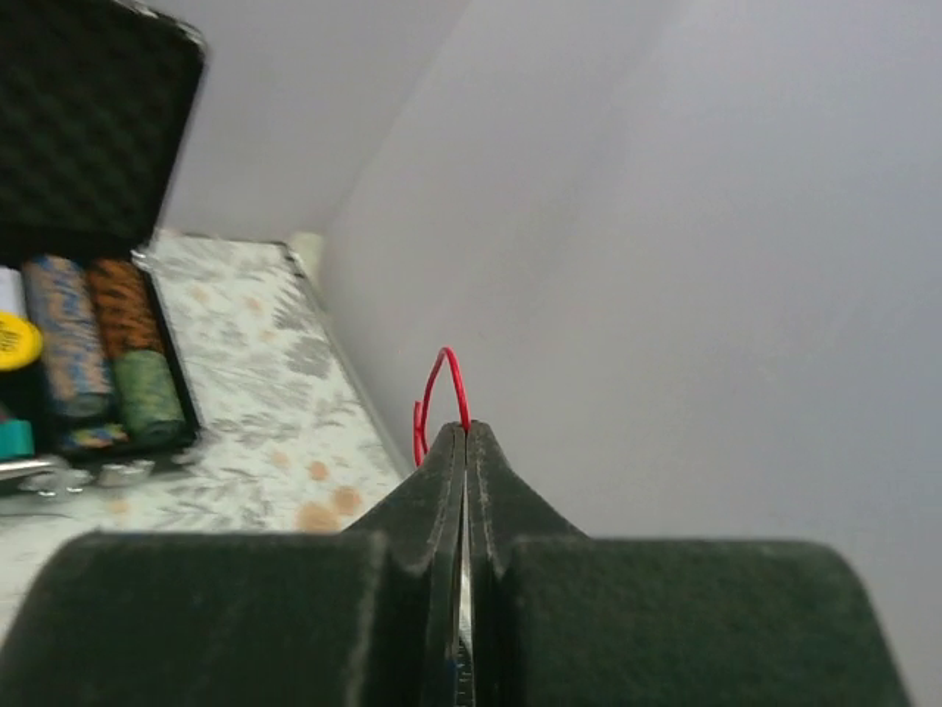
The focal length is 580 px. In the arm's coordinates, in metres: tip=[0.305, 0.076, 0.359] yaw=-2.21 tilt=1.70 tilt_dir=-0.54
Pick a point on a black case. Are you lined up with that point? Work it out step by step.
Black case: at (99, 74)
Spot straight below the gripper: below the image
Offset right in the image ≈ -0.226 m
Offset up in the image ≈ 0.351 m
Image right, in the arm's axes = (cos(yaw), sin(yaw)) = (cos(-2.21), sin(-2.21)) = (-0.597, -0.803)
Image up, in the arm's axes = (-sin(yaw), cos(yaw)) = (0.803, -0.597)
Move = offset right × image right + offset up × image up = -0.226 × (-0.597, -0.803) + 0.351 × (0.803, -0.597) = (0.417, -0.028) m
New position = tip + move = (0.305, 0.076) + (0.417, -0.028) = (0.722, 0.048) m
Length of the move = √(0.417² + (-0.028)²) = 0.418 m
Lined up (within 0.02 m)? 0.418 ≥ 0.02, so no
